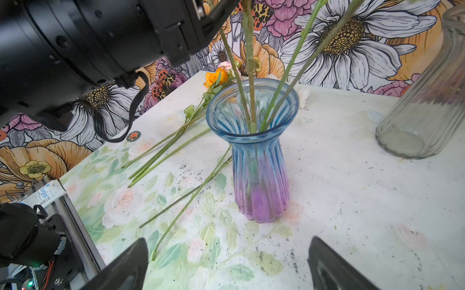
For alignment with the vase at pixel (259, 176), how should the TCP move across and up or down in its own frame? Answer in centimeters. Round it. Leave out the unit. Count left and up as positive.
-4, -4
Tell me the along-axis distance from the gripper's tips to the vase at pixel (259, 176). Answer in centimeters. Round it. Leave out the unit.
12
